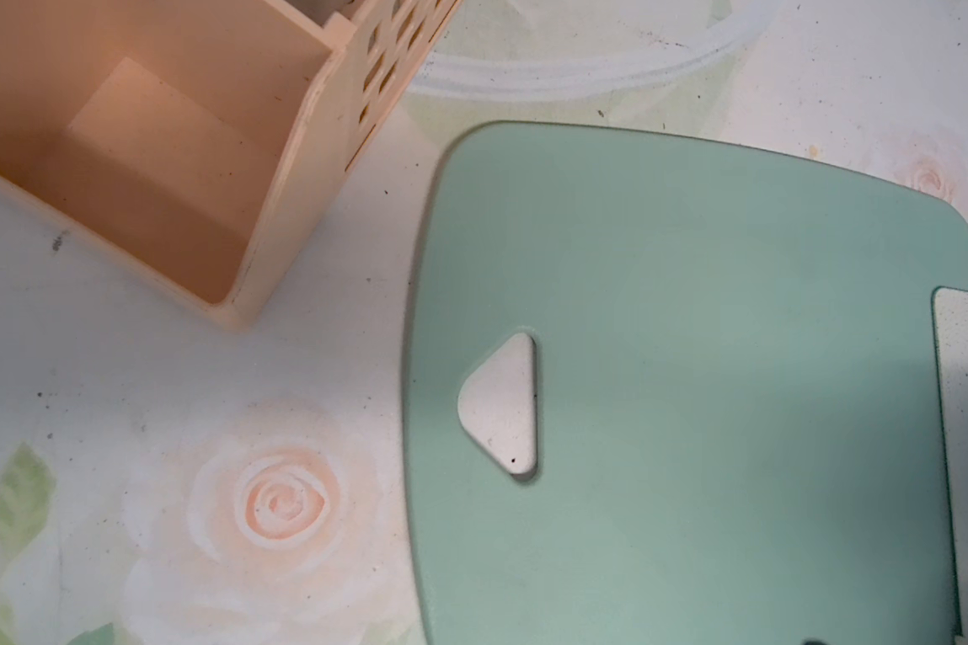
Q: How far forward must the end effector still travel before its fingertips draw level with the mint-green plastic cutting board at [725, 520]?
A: Approximately 5.1 in.
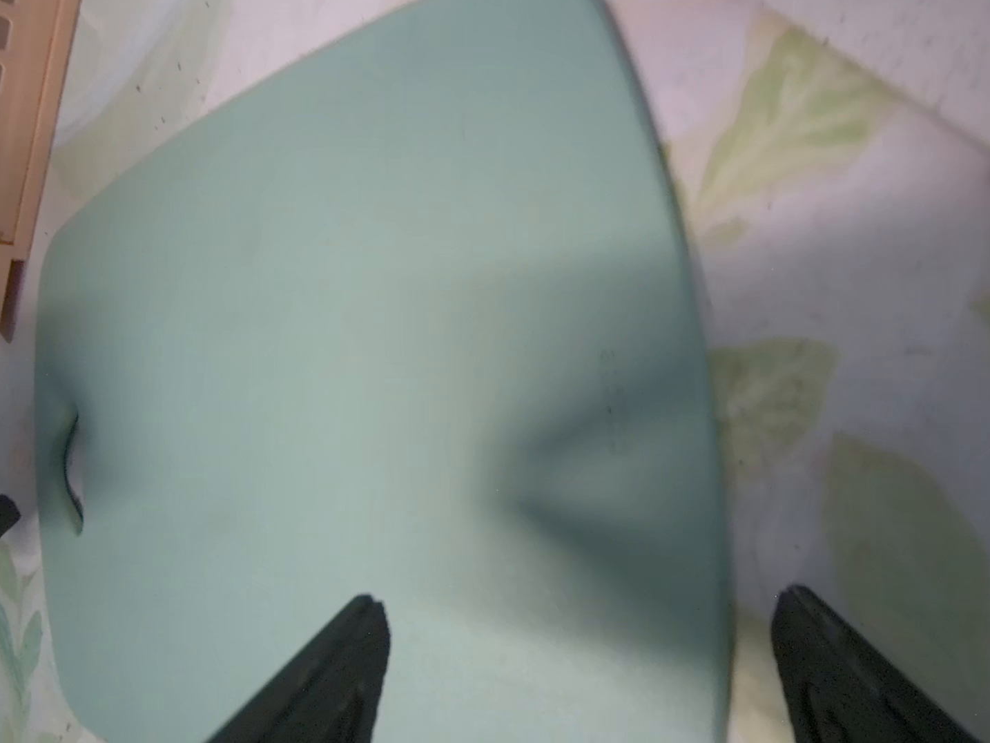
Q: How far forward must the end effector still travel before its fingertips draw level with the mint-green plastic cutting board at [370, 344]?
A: Approximately 2.6 in.
